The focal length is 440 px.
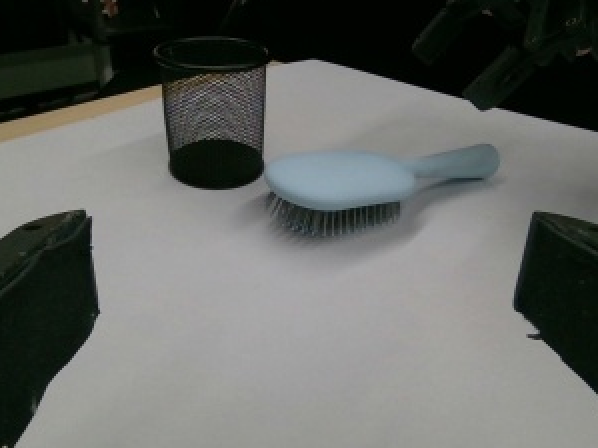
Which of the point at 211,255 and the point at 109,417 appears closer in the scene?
the point at 109,417

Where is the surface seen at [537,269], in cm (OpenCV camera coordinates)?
(4.6, 0.9, 8.7)

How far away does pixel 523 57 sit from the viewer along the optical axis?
0.924 feet

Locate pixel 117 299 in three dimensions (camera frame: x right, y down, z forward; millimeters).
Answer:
(-105, 43, 244)

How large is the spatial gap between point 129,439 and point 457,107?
0.538m

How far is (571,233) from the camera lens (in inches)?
3.18

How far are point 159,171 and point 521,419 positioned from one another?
0.309 m

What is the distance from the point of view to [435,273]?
0.290 m

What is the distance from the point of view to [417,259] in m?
0.300

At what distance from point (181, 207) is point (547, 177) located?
0.340 metres

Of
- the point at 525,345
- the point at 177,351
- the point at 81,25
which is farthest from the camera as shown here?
the point at 81,25

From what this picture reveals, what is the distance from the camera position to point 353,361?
0.738ft

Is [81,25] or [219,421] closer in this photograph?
[219,421]

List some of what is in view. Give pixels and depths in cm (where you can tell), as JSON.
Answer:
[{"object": "black mesh cup", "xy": [215, 111]}, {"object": "light blue hairbrush", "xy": [345, 177], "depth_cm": 30.1}]

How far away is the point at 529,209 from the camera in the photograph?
1.214 feet

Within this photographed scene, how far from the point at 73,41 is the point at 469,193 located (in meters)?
1.825

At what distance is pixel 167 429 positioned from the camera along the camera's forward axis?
18.5 centimetres

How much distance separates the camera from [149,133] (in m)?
0.430
